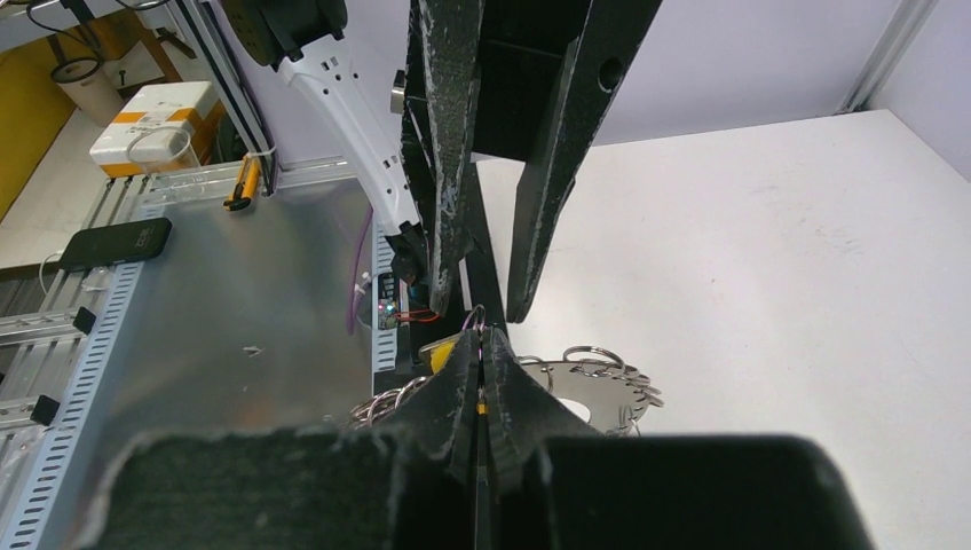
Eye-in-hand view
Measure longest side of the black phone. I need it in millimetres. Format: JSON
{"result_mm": 157}
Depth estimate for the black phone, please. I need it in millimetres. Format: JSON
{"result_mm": 720}
